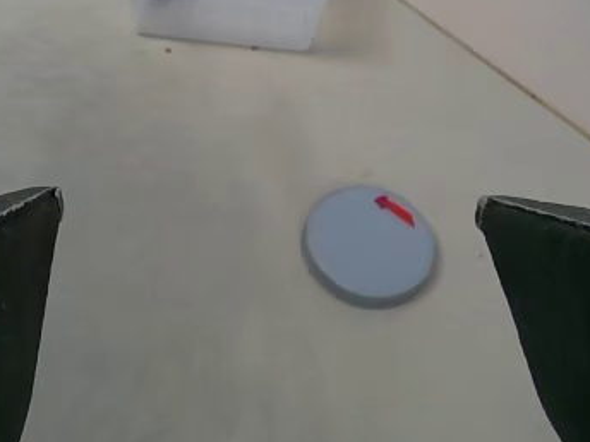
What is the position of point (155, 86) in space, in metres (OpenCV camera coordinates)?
(-0.062, -0.060, 0.293)

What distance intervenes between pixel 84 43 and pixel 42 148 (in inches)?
2.52

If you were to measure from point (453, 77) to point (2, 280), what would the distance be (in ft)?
0.926

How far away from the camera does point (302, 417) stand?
0.223 metres

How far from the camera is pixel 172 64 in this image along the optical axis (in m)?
0.302

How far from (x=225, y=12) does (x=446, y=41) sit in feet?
0.368

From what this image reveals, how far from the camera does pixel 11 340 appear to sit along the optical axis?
0.078 m

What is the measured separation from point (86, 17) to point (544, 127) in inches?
8.59

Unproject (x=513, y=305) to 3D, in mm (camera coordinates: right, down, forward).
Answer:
(30, 11, 100)

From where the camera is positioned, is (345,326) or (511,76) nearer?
(345,326)

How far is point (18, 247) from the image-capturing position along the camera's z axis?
8.1 centimetres

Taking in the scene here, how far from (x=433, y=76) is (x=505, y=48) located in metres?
0.046

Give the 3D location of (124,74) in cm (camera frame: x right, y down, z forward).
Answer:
(-7.6, -6.6, 29.4)

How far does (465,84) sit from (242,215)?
0.132 meters

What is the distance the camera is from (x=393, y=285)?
0.254m

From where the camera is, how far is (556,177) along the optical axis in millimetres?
300

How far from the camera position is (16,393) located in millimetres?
79

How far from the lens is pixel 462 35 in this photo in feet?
1.123

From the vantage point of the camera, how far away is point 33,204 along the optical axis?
0.088 metres
